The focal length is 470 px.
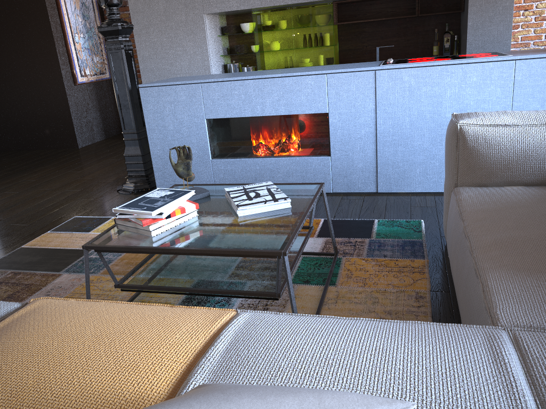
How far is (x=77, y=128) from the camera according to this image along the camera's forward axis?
5.94m

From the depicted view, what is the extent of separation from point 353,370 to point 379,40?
5402 millimetres

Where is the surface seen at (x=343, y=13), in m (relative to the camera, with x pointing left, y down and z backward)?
(-0.84, -2.32, -5.66)

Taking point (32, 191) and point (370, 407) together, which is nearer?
point (370, 407)

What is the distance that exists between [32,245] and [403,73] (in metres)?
2.51

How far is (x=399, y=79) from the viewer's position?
2941 mm

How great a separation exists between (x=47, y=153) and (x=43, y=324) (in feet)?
17.1

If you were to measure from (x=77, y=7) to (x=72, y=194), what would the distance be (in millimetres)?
3151

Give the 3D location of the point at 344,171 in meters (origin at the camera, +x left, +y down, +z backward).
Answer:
(-0.49, -0.25, -3.24)

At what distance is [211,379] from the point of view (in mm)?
952

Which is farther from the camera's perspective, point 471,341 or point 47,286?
point 47,286

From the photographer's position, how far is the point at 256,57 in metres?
5.75

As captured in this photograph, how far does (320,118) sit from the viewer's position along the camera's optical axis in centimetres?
317

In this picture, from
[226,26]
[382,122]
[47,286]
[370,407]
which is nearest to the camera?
[370,407]

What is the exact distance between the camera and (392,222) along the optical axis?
8.87ft

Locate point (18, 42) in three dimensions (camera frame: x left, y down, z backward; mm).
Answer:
(3061, -1982, -5685)

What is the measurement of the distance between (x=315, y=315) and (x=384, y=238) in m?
1.36

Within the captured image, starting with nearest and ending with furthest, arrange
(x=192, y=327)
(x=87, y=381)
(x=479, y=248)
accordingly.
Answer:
(x=87, y=381) → (x=192, y=327) → (x=479, y=248)

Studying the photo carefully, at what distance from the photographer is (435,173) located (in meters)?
3.08

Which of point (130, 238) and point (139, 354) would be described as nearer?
point (139, 354)

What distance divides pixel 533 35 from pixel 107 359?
18.9 feet

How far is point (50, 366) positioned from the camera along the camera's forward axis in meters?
1.03

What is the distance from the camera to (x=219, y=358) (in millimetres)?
1026
